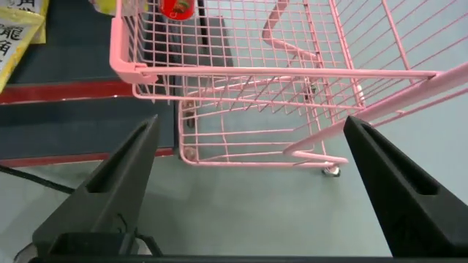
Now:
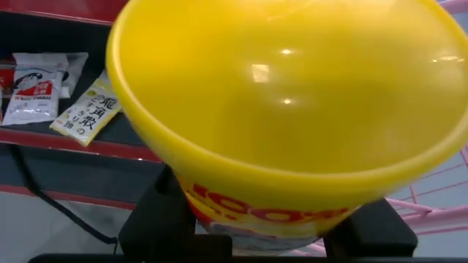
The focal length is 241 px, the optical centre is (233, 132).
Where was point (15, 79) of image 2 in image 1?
out of view
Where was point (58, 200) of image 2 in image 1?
[17, 168]
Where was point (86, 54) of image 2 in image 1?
out of view
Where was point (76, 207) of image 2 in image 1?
[41, 170]
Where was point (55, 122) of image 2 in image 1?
out of view
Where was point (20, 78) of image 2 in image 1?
out of view
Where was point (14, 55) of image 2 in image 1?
out of view
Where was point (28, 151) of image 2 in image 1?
out of view
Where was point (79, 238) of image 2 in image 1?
[56, 199]
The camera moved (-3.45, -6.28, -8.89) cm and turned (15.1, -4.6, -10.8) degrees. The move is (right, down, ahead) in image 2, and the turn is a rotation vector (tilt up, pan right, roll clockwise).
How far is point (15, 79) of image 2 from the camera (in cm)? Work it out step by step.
In image 1: out of view, so can't triangulate
Depth ≈ 65.7 cm
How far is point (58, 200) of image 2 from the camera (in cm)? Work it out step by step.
In image 1: (17, 168)
Lens distortion: small
Without the rotation = (17, 168) rotated by (-15.1, 4.6, 10.8) degrees = (31, 192)
Parallax in x = 31 − 58 = -27 px
Pixels from centre = 31 − 233 = -202 px
Depth = (focal length × move right − pixels from centre × move ahead) / parallax = (241 × (-3.45) − (-202) × (-8.89)) / (-27) = (-831.45 − 1795.78) / (-27) = -2627.23 / (-27) = 97.3 cm
